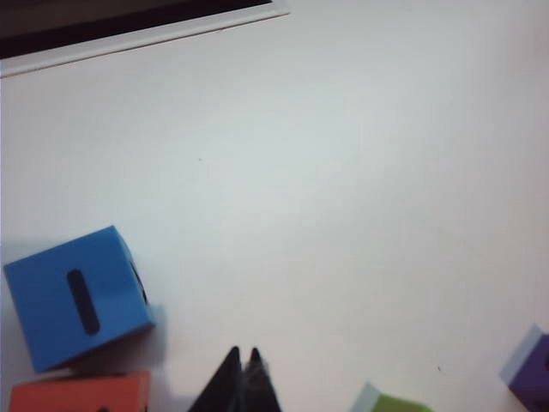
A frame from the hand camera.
From the fingertips, how far forward (along the gripper axis) is the blue block?
Answer: approx. 7.2 cm
Should the end effector go left or right so it's aligned with the blue block?
Answer: left
